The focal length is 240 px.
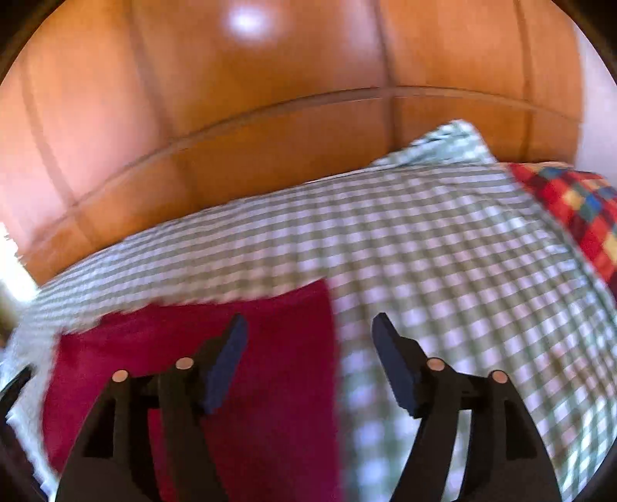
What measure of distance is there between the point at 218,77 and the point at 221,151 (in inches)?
5.12

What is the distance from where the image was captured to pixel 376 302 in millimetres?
179

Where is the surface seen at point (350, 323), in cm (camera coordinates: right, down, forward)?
(3.3, 4.6, 17.2)

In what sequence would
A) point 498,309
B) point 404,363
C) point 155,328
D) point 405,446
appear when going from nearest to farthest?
point 404,363, point 405,446, point 498,309, point 155,328

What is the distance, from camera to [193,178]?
0.380m

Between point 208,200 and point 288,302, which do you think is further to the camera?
point 208,200

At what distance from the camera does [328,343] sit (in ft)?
0.536

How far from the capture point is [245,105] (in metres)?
0.299

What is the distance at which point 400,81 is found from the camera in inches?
10.60

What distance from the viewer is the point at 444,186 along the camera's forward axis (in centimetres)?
26.2

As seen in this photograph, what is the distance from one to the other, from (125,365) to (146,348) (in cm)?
3.4

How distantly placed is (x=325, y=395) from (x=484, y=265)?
178 millimetres

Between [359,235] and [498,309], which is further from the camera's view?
[359,235]

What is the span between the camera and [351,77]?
0.890ft

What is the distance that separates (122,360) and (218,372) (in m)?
0.198

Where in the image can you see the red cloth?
(235, 387)

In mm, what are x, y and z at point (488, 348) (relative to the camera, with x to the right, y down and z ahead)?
(132, 63, 128)

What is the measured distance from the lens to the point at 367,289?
189 millimetres
